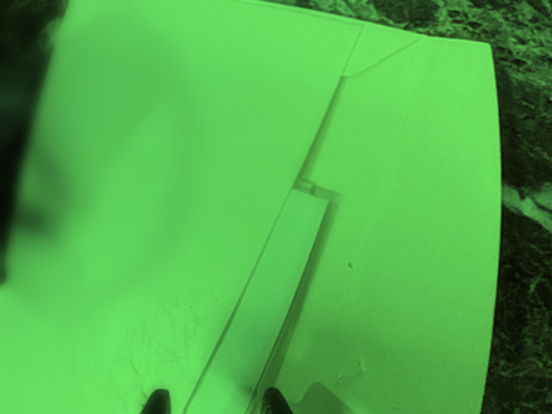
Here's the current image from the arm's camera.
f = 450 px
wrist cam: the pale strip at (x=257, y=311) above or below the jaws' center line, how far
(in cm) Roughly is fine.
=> 1 cm up
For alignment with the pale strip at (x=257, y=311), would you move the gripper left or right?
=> Right
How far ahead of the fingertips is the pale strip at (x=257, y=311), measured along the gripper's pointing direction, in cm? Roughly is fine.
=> 2 cm
